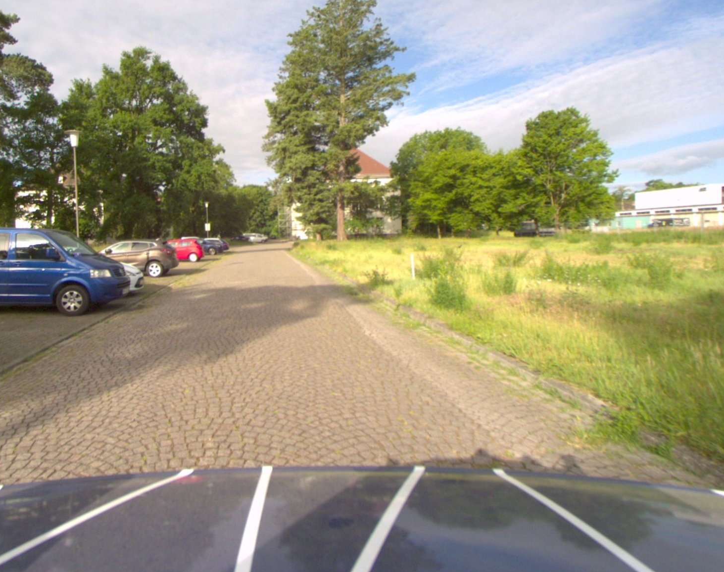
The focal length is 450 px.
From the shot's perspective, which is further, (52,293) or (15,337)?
(52,293)

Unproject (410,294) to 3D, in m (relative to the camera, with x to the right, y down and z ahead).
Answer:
(1.00, 0.17, 10.96)

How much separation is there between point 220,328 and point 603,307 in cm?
728

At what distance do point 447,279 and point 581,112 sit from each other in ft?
126

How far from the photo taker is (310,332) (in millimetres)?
7840

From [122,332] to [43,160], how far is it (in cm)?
4447

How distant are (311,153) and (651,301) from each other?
44.1 meters

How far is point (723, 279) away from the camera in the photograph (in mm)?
12813

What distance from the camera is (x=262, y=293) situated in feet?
40.7

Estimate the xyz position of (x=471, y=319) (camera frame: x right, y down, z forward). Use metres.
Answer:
(1.67, 0.52, 7.99)

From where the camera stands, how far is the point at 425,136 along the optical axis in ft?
250

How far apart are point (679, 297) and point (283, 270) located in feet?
44.8

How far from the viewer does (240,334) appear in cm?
737

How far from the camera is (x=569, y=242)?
115ft

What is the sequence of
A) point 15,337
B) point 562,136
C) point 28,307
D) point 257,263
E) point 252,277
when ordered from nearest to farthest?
point 15,337 → point 28,307 → point 252,277 → point 257,263 → point 562,136

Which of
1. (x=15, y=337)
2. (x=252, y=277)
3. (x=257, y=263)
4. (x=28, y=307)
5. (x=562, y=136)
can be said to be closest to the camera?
(x=15, y=337)

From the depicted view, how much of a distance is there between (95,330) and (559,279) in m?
10.4

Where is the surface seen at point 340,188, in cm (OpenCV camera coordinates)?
(-254, -1009, 4659)

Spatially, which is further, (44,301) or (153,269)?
(153,269)

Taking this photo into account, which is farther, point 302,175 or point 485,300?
point 302,175

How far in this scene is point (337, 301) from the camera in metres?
11.8

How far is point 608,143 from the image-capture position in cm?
4097

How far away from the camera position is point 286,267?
21.7 metres
